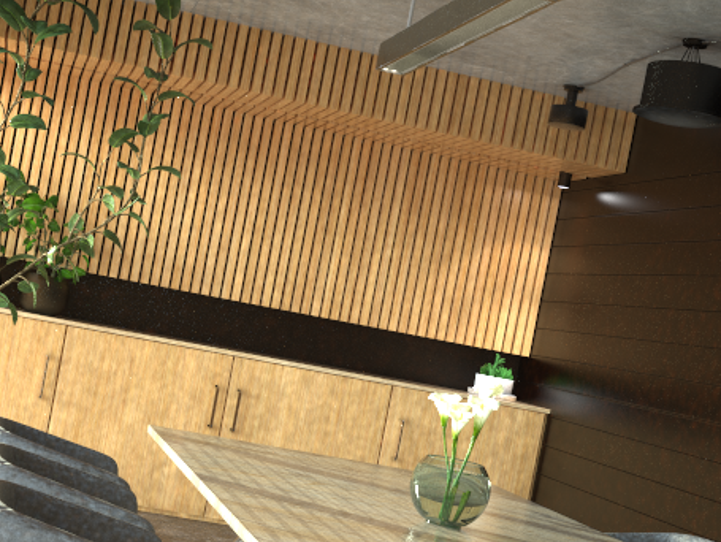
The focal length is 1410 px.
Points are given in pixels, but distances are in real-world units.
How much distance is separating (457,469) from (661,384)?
442 centimetres

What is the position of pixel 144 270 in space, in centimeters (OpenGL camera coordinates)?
(-164, 1, -1065)

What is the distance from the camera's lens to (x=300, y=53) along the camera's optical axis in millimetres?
9791

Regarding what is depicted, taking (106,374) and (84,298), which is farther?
(84,298)

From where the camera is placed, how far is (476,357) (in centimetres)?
1153

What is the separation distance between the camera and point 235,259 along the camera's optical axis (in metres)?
10.8

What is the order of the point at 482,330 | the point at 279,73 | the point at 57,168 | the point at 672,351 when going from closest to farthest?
the point at 672,351
the point at 279,73
the point at 57,168
the point at 482,330

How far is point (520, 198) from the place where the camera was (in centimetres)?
1140

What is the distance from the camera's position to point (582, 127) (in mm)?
9762

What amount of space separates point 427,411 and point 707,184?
2.71 m

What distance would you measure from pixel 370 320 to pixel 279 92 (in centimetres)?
221

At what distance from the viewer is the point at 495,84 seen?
399 inches

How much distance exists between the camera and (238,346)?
11.0 meters

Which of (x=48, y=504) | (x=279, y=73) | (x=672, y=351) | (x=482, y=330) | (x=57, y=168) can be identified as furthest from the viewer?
(x=482, y=330)

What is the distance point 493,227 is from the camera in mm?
11345

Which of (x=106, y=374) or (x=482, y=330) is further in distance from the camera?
(x=482, y=330)

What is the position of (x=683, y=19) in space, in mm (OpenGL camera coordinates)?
(1679, 1307, -7627)

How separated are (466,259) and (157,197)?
8.22 feet

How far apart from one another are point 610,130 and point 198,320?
11.2 ft

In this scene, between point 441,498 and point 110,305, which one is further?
point 110,305

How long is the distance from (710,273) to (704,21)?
1.88m

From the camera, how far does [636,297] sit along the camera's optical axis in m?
9.81

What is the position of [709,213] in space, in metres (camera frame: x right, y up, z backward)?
(2.17, 0.35, -9.07)
